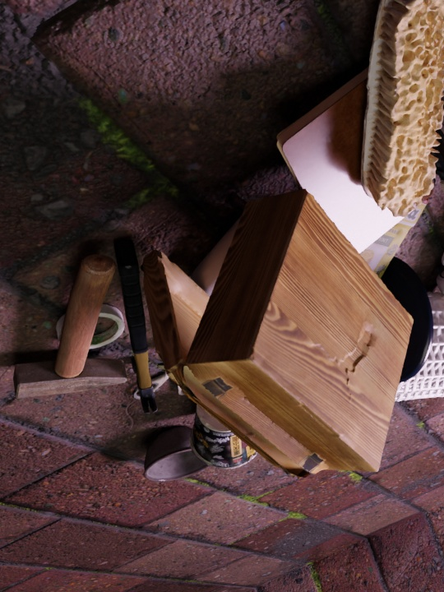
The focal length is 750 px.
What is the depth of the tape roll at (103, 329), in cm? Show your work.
Edges: (57, 338), (124, 319)
Real size across the line of sight ≈ 9.9 cm
Apparent size = √((124 - 57)² + (338 - 319)²) = 70 px
Depth = focal length × real size / apparent size = 750 × 9.9 / 70 = 106.1 cm
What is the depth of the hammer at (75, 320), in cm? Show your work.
Edges: (87, 256), (86, 390)
Real size across the line of sight ≈ 18.1 cm
Apparent size = √((87 - 86)² + (390 - 256)²) = 134 px
Depth = focal length × real size / apparent size = 750 × 18.1 / 134 = 101.3 cm
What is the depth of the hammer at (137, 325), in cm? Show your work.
Edges: (123, 237), (152, 412)
Real size across the line of sight ≈ 24.9 cm
Apparent size = √((152 - 123)² + (412 - 237)²) = 177 px
Depth = focal length × real size / apparent size = 750 × 24.9 / 177 = 105.5 cm
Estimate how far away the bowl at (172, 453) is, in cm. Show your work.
Edges: (144, 465), (207, 465)
Real size across the line of sight ≈ 12.6 cm
Apparent size = 207 - 144 = 63 px
Depth = focal length × real size / apparent size = 750 × 12.6 / 63 = 150.0 cm
